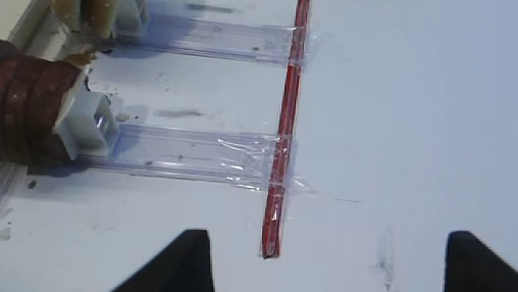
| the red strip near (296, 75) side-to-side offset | 2.2 cm left |
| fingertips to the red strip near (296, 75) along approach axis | 25.3 cm |
